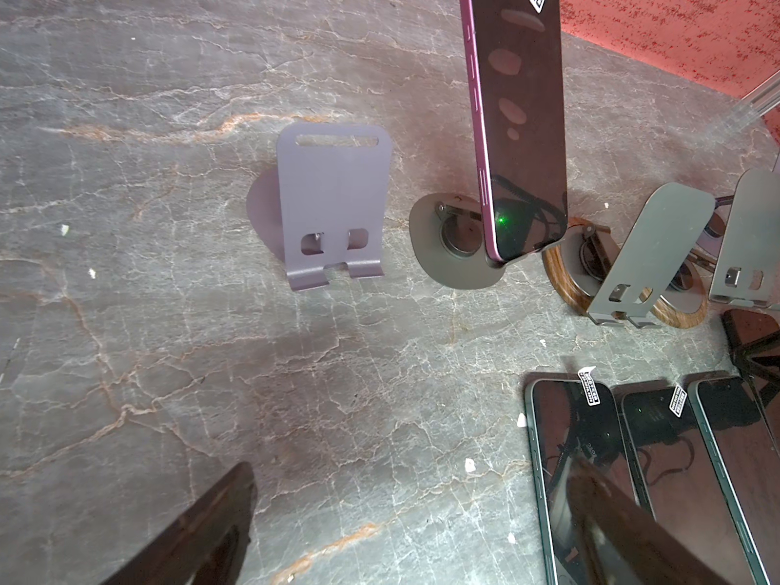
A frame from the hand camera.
### What translation of the gripper, in its own frame, lands the fingertips on the grey stand near (445, 228), in m? No need to be exact.
0.03 right, 0.01 up, 0.19 forward

### Is the gripper going to be short of the tag near (592, 395) even after moving 0.059 m in the direction it points?
Yes.

### Please state the horizontal and vertical adjustment that aligns the gripper's axis with the purple-edged phone. Give it in m. No need to be exact.
0.05 right, 0.12 up

### Relative to my gripper, is the tag near (592, 395) on the left or the right?
right

### What is the forward (approach-axis) distance from the jaw tips to the purple-edged phone, in m? No need to be exact. Just the number.
0.15

